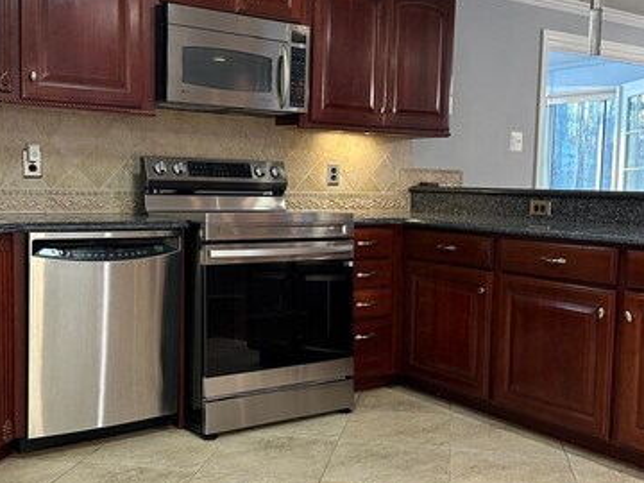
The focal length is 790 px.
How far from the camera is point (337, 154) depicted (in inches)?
169

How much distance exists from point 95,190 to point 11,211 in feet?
1.21

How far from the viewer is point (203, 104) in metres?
3.47

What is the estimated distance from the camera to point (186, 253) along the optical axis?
325cm

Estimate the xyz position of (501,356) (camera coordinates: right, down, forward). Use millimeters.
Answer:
(792, 509, 3438)

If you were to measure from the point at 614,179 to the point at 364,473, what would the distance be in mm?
5113

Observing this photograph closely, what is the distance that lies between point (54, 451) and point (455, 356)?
1805 mm

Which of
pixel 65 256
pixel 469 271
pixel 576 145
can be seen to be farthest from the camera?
pixel 576 145

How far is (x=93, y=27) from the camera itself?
3.21 meters

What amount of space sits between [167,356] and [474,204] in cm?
188

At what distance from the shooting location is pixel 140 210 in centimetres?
364

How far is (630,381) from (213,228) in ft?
5.58

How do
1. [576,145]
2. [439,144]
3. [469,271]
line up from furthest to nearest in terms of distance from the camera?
1. [576,145]
2. [439,144]
3. [469,271]

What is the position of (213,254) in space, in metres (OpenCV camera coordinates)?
(-0.43, 0.05, 3.17)

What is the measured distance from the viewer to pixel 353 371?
12.0 ft

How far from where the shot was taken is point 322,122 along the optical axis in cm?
389

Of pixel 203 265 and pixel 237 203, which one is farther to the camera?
pixel 237 203

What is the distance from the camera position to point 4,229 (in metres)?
2.77

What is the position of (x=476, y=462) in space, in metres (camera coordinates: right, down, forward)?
(0.59, 0.84, 2.97)

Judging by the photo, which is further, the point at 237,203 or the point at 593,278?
the point at 237,203

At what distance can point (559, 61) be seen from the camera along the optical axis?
682 centimetres

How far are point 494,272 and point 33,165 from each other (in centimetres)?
205

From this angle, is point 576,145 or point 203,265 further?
point 576,145
